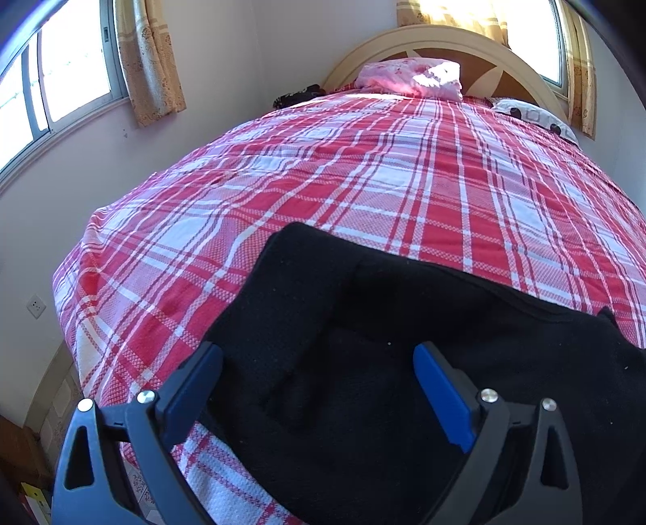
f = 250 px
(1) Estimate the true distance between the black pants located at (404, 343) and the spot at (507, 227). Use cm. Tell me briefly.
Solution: About 17.5 centimeters apart.
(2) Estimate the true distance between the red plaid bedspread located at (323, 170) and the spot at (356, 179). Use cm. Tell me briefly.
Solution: About 4.5 centimeters apart.
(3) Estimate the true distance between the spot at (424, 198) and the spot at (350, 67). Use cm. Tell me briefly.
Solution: About 169.4 centimeters apart.
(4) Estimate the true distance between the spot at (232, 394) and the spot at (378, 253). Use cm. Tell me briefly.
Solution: About 9.9 centimeters apart.
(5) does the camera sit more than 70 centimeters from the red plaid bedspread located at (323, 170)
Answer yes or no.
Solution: no
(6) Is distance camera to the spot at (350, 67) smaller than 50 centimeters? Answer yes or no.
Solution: no
